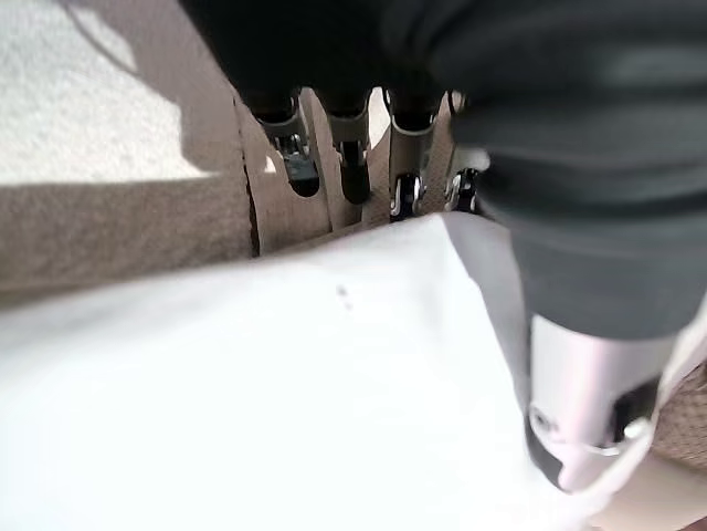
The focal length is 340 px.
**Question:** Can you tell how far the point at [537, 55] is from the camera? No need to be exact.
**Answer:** 99 millimetres

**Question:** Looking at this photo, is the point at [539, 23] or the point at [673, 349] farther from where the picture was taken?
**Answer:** The point at [673, 349]

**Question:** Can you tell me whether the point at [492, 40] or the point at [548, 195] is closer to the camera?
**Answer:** The point at [492, 40]

